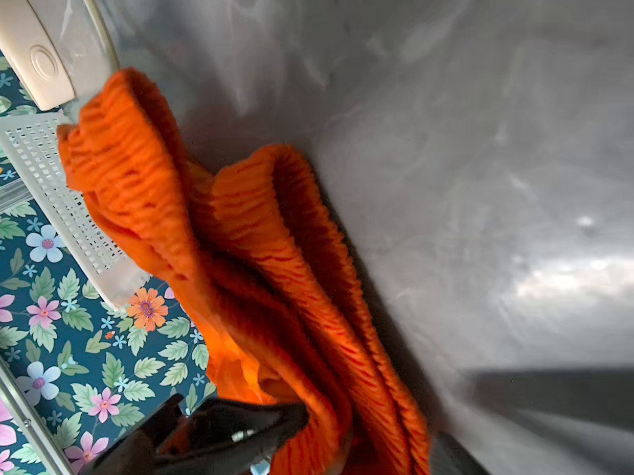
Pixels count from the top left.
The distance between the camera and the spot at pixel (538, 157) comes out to 0.055 m.
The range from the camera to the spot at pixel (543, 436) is 0.083 m.
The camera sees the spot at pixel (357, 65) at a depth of 0.070 m.
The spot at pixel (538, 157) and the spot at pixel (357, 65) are 0.036 m apart.
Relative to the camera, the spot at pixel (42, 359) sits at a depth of 0.721 m.
